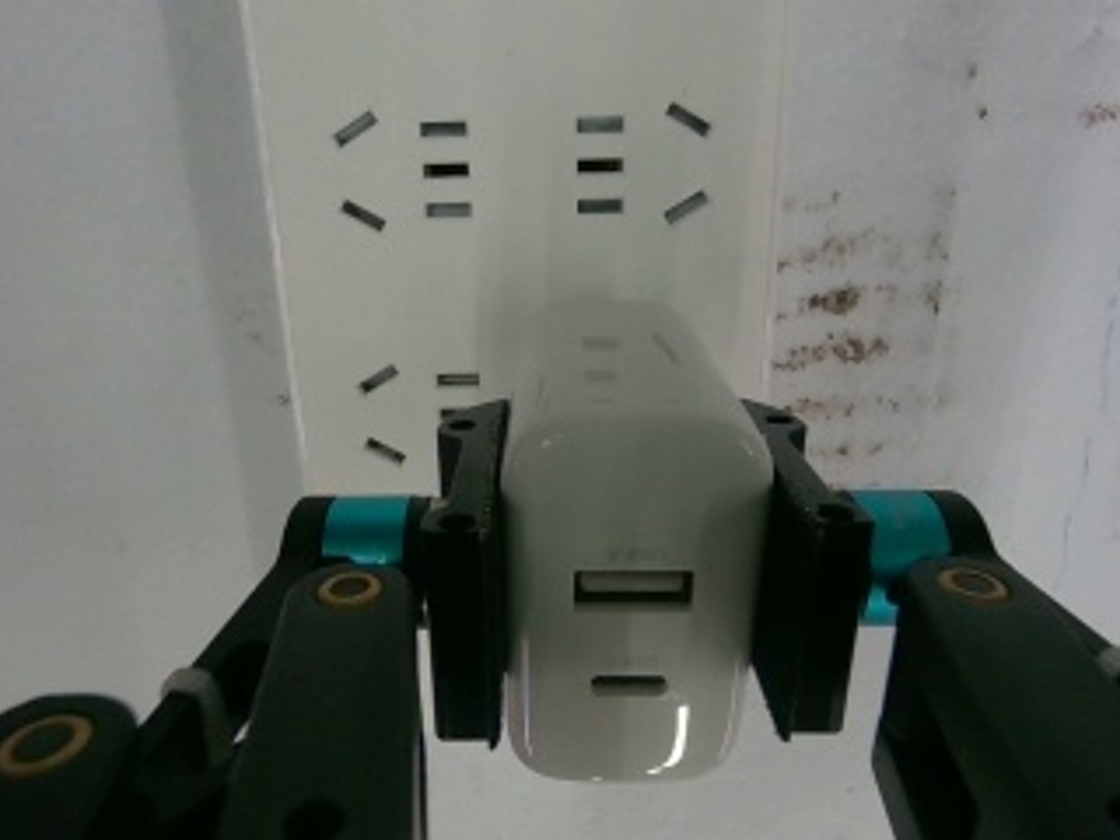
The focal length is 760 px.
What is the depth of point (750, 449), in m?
0.08
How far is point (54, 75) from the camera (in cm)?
14.6
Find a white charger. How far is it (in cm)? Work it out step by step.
Location: (635, 449)
Opposite edges: (509, 540), (761, 540)
Span in pixels = 761 - 509 = 252 px
True span ≈ 2.8 cm
Depth = focal length * true span / span in pixels = 760 * 2.8 / 252 = 8.4 cm
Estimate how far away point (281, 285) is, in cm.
13.1
